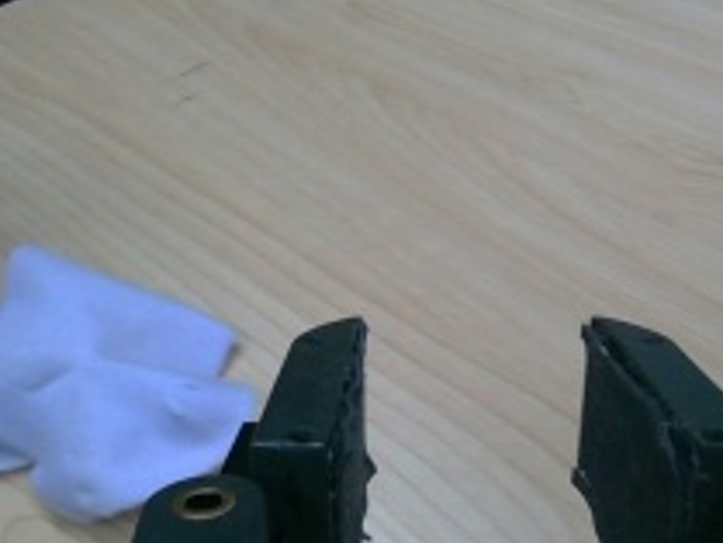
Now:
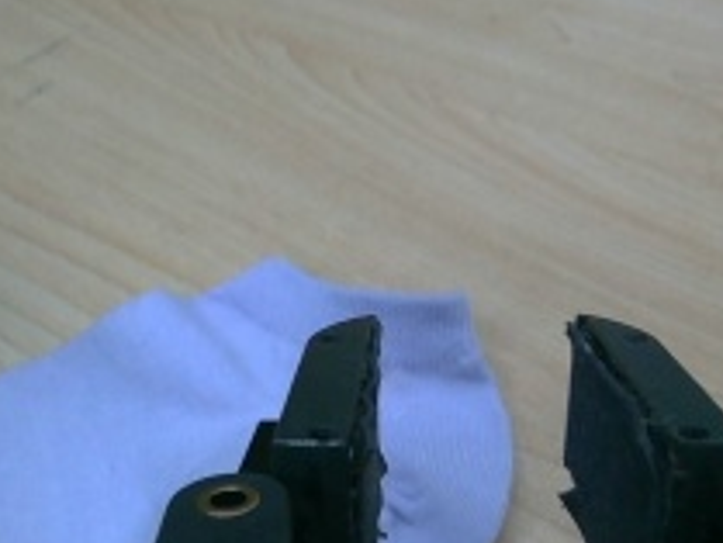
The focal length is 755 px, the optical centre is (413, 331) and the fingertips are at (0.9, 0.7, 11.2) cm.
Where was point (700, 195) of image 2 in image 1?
[646, 224]
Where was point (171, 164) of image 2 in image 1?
[278, 161]
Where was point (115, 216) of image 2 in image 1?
[237, 192]
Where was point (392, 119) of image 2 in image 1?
[438, 146]
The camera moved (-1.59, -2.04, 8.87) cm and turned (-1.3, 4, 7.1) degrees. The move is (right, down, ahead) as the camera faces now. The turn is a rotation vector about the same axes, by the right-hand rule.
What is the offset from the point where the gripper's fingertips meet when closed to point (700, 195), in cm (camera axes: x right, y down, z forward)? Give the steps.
Match in image 1: (646, 224)
Lens distortion: small
Corrected for the turn = (646, 224) rotated by (1.3, -4, -7.1) degrees = (575, 184)
Shift in x = 575 - 700 = -125 px
Pixels from centre = 575 - 413 = 162 px
Depth = (focal length × move right - pixels from centre × move ahead) / shift = (755 × (-1.59) - 162 × 8.87) / (-125) = (-1200.45 - 1436.94) / (-125) = -2637.39 / (-125) = 21.1 cm
Right of the camera = (x - centre x) × depth / focal length = (700 - 413) × 21.1 / 755 = 8.0 cm
Down from the camera = (y - centre y) × depth / focal length = (195 - 331) × 21.1 / 755 = -3.8 cm
From the fingertips = (right, down, depth) - fingertips = (8.0, -3.8, 21.1) - (0.9, 0.7, 11.2) = (7.1, -4.5, 9.9) cm
Between the fingers? no
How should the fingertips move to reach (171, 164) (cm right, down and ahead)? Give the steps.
Match in image 1: (278, 161)
Lens distortion: small
Corrected for the turn = (278, 161) rotated by (1.3, -4, -7.1) degrees = (200, 162)
Shift in x = 200 - 171 = 29 px
Pixels from centre = 200 - 413 = -213 px
Depth = (focal length × move right - pixels from centre × move ahead) / shift = (755 × (-1.59) - (-213) × 8.87) / 29 = (-1200.45 - (-1889.31)) / 29 = 688.86 / 29 = 23.8 cm
Right of the camera = (x - centre x) × depth / focal length = (171 - 413) × 23.8 / 755 = -7.6 cm
Down from the camera = (y - centre y) × depth / focal length = (164 - 331) × 23.8 / 755 = -5.3 cm
From the fingertips = (right, down, depth) - fingertips = (-7.6, -5.3, 23.8) - (0.9, 0.7, 11.2) = (-8.5, -6.0, 12.6) cm
Between the fingers? no
